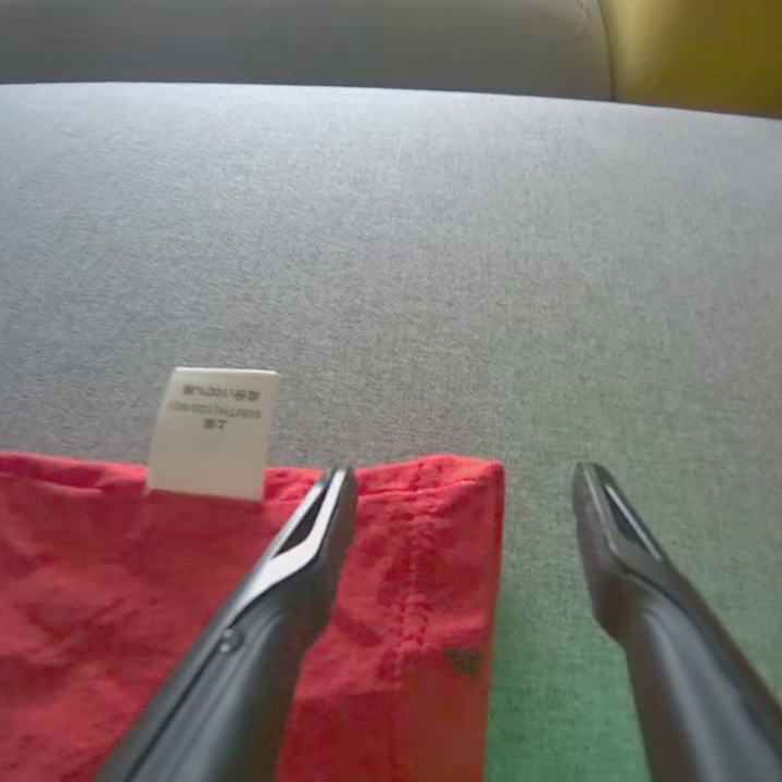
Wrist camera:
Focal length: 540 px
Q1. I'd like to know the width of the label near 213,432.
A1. 2.8 cm

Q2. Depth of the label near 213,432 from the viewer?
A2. 13.1 cm

